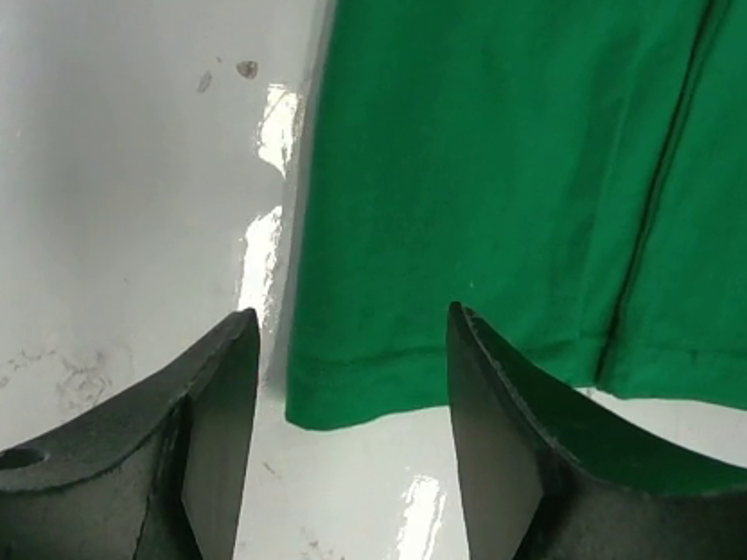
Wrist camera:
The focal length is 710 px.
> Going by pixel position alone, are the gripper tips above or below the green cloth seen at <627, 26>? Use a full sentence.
In the image, the gripper tips are below the green cloth seen at <627, 26>.
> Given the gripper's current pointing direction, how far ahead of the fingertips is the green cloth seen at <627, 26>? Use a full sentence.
The fingertips would come level with the green cloth seen at <627, 26> after a forward move of 4.1 in.
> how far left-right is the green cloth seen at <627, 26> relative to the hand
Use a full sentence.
The lateral shift required before the jaws line up with the green cloth seen at <627, 26> is 3.3 in to the right.
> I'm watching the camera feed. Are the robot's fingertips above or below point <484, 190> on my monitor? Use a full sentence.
In the image, the robot's fingertips are below point <484, 190>.
